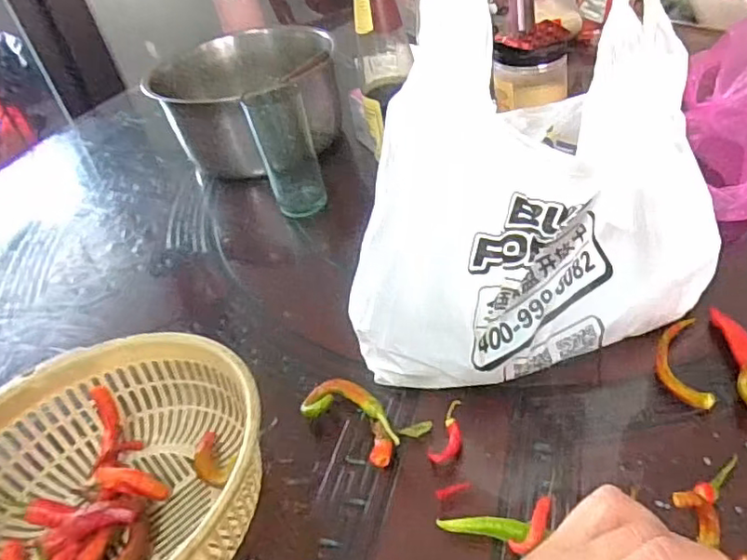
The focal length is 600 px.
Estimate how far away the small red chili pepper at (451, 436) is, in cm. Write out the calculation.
Endpoints: (461, 401), (434, 464)
Actual size ≈ 4.6 cm
Size in pixels = √((461 - 434)² + (464 - 401)²) = 69 px
Distance = focal length × actual size / size in pixels = 600 × 4.6 / 69 = 40.0 cm
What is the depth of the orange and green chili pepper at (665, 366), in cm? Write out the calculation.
Endpoints: (681, 319), (705, 411)
Actual size ≈ 6.8 cm
Size in pixels = √((705 - 681)² + (411 - 319)²) = 95 px
Distance = focal length × actual size / size in pixels = 600 × 6.8 / 95 = 42.9 cm
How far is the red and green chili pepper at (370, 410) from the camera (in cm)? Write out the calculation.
Endpoints: (306, 395), (393, 458)
Actual size ≈ 7.5 cm
Size in pixels = √((393 - 306)² + (458 - 395)²) = 107 px
Distance = focal length × actual size / size in pixels = 600 × 7.5 / 107 = 42.1 cm
